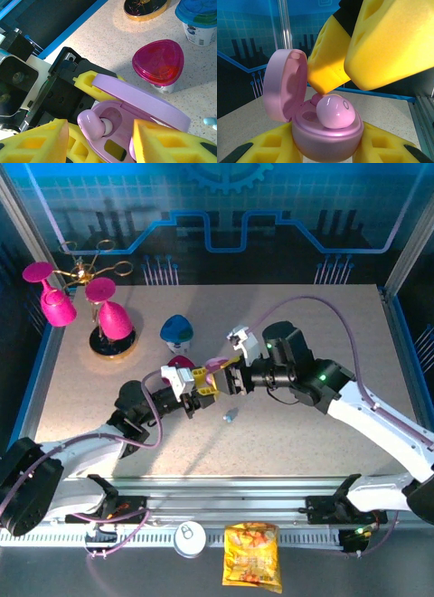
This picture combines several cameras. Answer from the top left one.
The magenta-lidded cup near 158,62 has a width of 9.1 cm.
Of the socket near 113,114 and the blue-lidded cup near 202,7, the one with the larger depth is the blue-lidded cup.
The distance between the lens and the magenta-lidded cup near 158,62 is 29.2 cm.
